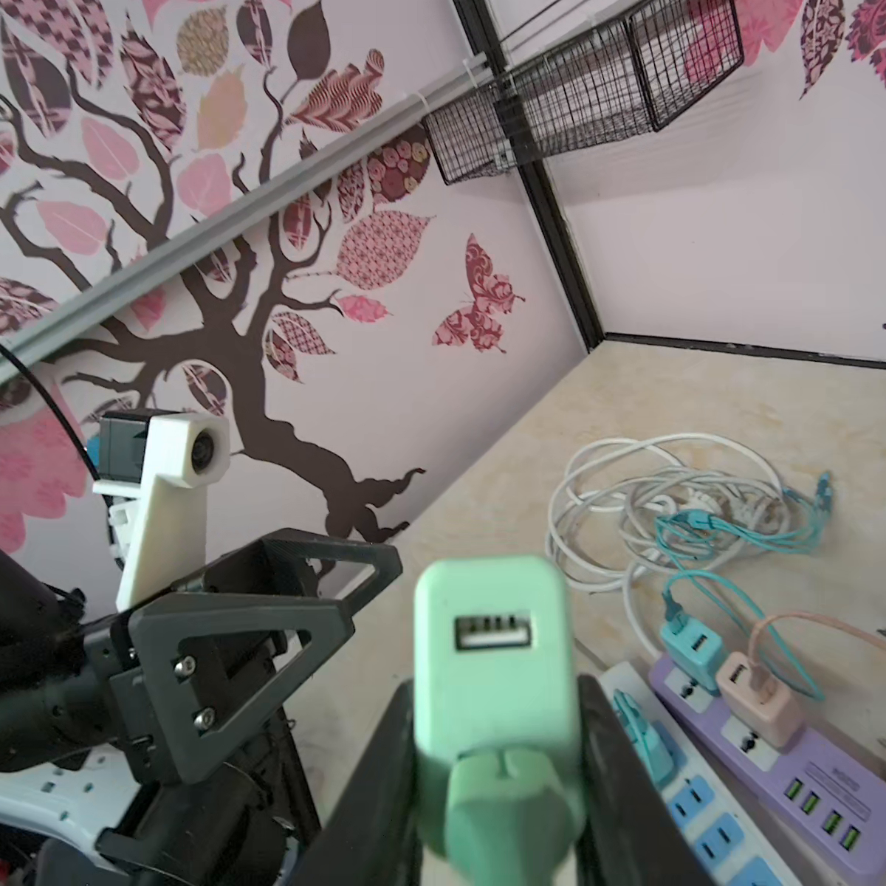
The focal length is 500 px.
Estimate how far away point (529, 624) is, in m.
0.080
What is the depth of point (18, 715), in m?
0.231
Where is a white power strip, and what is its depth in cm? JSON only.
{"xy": [722, 835], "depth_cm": 30.1}
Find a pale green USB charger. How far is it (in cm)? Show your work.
Position in the image: (496, 678)
Edges: (414, 726), (579, 718)
Size in pixels = sqrt((579 - 414)^2 + (726 - 718)^2) = 165 px
Real size: about 2.5 cm
Depth = focal length * real size / size in pixels = 500 * 2.5 / 165 = 7.6 cm
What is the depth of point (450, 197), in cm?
75.8
